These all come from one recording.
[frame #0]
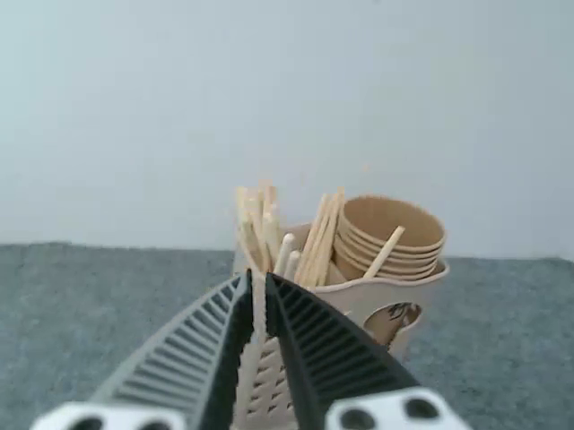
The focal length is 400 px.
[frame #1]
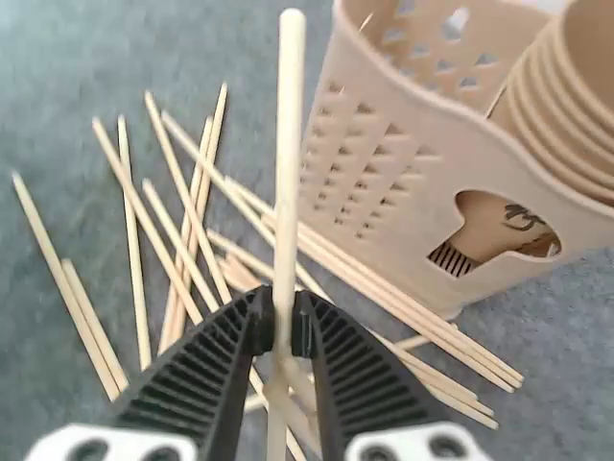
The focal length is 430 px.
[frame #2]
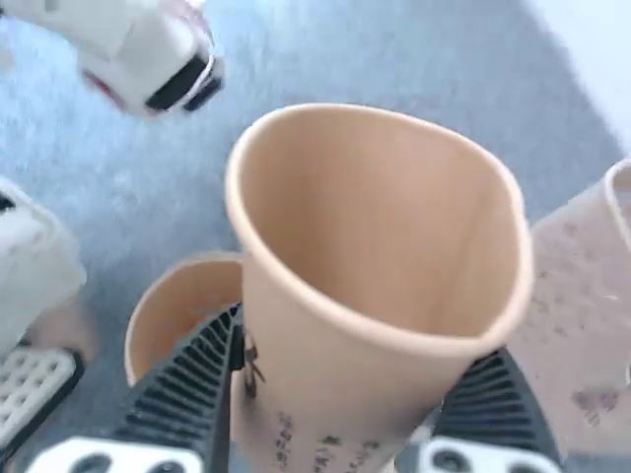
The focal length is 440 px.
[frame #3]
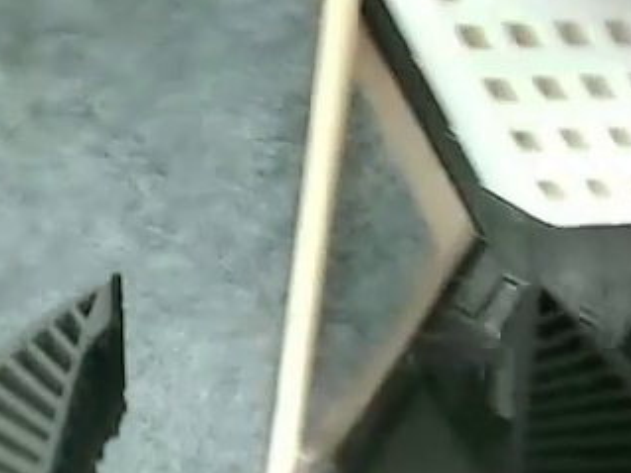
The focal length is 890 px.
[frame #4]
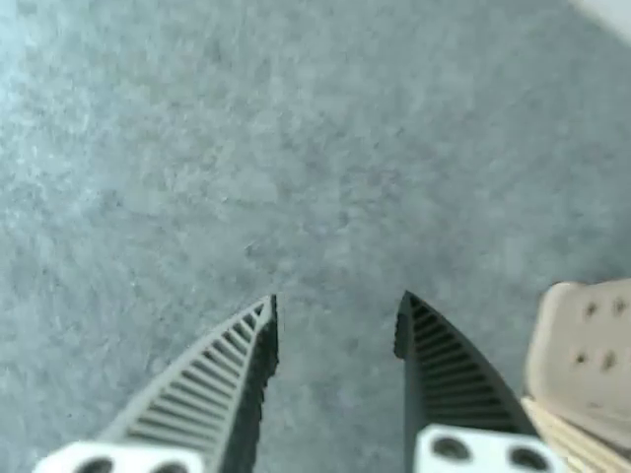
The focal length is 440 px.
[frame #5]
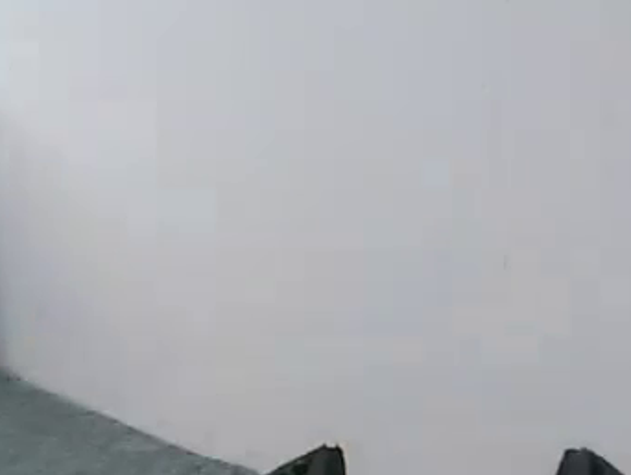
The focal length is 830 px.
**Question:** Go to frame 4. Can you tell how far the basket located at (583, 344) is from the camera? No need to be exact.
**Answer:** Somewhere near 214 mm.

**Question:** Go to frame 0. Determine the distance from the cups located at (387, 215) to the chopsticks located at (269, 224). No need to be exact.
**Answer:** Best guess: 109 mm.

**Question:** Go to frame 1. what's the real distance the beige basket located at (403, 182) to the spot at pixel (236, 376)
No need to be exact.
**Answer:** 133 mm

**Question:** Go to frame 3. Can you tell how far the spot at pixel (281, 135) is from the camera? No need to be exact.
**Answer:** About 173 mm from the camera.

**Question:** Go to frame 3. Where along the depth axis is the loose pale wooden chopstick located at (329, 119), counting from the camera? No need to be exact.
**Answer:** Maybe 172 mm.

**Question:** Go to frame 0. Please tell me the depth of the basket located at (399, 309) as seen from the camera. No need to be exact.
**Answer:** I'd say 285 mm.

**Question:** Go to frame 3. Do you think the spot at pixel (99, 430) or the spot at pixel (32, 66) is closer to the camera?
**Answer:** The spot at pixel (99, 430), I think.

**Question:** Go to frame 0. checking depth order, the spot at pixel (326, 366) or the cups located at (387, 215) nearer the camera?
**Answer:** Looks like the spot at pixel (326, 366).

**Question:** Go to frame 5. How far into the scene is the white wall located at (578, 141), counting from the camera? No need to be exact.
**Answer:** 320 mm.

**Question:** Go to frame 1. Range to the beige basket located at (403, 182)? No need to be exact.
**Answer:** Maybe 203 mm.

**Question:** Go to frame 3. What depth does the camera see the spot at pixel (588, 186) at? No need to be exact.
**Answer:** Close to 172 mm.

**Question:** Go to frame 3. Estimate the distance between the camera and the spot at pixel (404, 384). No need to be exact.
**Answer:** 193 mm, roughly.

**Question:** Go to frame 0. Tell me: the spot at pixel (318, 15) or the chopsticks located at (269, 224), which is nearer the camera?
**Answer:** The chopsticks located at (269, 224) are in front.

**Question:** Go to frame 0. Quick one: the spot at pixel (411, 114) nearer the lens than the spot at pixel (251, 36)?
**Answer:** No

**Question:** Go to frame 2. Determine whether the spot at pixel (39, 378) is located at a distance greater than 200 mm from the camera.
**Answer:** Yes

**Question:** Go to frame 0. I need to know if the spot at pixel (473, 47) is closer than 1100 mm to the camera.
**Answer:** Yes

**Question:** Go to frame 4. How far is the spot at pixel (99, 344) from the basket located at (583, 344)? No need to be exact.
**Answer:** 221 mm

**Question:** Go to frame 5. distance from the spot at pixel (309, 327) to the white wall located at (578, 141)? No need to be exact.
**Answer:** Best guess: 175 mm.

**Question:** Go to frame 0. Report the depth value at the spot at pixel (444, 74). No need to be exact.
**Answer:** That's 493 mm.

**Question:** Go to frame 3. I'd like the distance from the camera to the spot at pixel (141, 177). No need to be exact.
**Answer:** Its depth is about 170 mm.

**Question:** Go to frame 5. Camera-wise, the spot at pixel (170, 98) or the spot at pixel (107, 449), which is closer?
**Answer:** The spot at pixel (170, 98) is closer.

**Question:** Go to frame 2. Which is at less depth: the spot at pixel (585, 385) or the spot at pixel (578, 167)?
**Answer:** Closer: the spot at pixel (585, 385)

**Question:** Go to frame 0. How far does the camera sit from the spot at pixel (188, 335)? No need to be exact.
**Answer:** Depth: 97 mm.

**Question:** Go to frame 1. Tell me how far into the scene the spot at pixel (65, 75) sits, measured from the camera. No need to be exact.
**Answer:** Roughly 303 mm.

